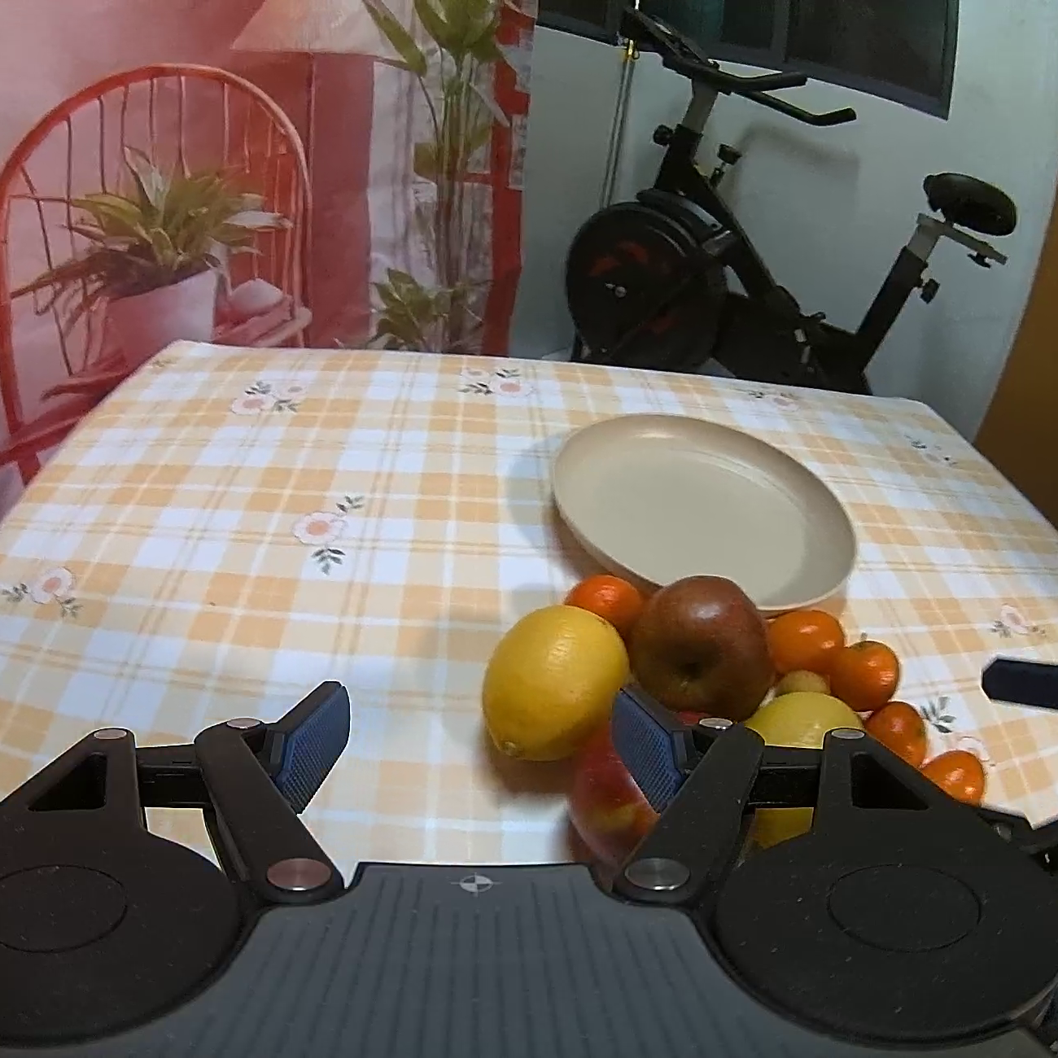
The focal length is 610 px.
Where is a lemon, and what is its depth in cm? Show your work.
Location: (560, 666)
Endpoints: (515, 757), (586, 611)
Apparent size = √((586 - 515)² + (757 - 611)²) = 162 px
Real size ≈ 6.2 cm
Depth = focal length · real size / apparent size = 610 · 6.2 / 162 = 23.3 cm
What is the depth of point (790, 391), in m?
0.561
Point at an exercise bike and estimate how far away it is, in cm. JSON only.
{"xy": [650, 299], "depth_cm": 135.7}
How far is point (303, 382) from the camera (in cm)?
49.2
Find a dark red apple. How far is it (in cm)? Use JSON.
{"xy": [700, 652], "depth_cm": 22.3}
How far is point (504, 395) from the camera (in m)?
0.489
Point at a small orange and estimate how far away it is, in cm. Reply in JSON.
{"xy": [804, 640], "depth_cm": 25.7}
